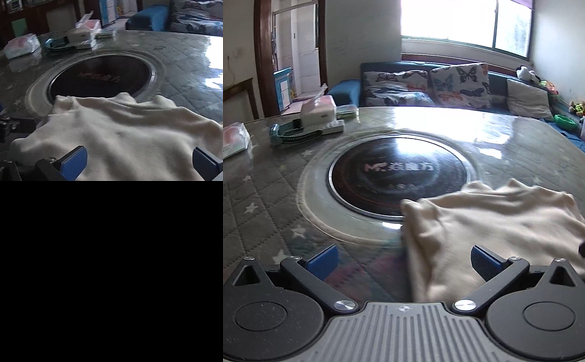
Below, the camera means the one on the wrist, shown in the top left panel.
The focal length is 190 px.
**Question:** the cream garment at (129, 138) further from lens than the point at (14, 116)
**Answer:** no

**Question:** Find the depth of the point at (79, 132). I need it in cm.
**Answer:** It's about 24.4 cm away.

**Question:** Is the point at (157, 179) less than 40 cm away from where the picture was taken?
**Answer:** yes

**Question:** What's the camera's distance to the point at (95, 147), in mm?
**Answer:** The camera is 216 mm from the point at (95, 147).

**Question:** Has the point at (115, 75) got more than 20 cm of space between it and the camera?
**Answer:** yes

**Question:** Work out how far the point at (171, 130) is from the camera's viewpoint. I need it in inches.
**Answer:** Roughly 8.8 in.

